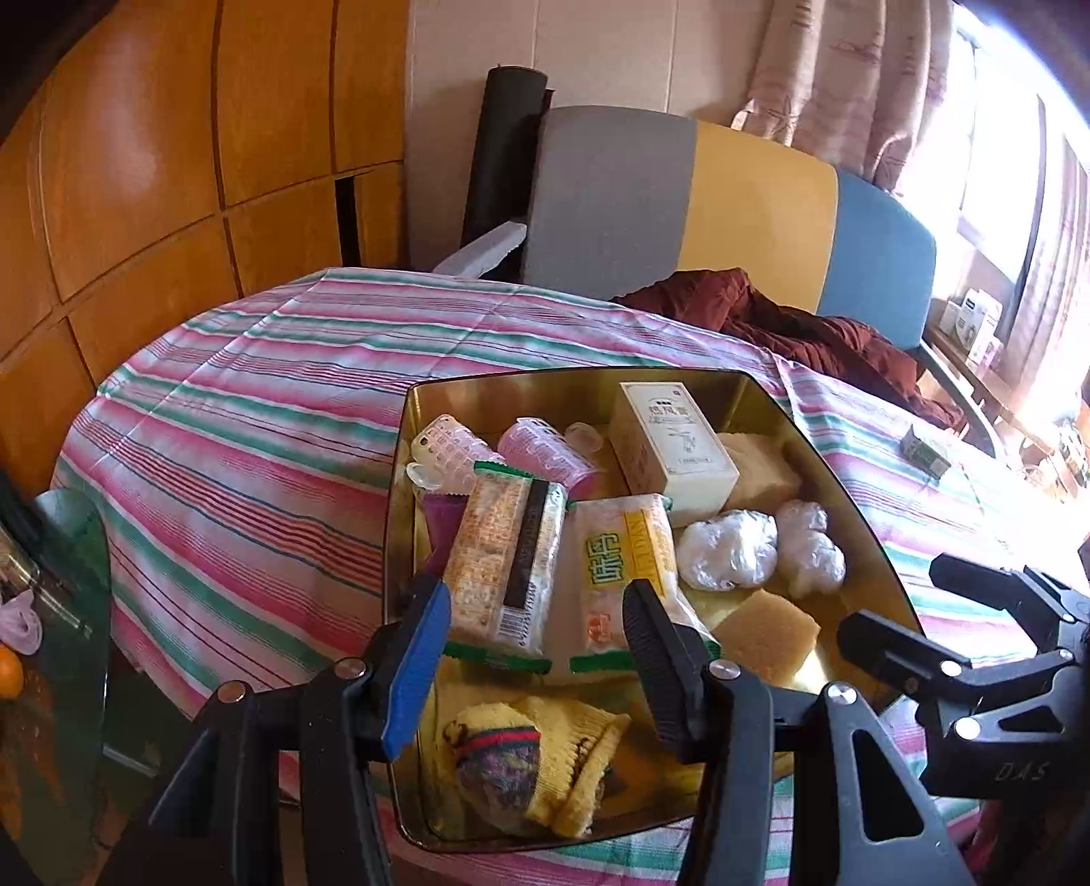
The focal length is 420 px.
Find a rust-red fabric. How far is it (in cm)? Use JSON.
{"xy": [724, 302], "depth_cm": 56.0}
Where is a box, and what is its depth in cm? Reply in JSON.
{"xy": [667, 450], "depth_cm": 24.2}
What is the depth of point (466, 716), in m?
0.135
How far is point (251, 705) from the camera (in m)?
0.058
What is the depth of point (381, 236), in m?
1.056
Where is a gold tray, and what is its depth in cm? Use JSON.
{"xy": [660, 795], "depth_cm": 15.0}
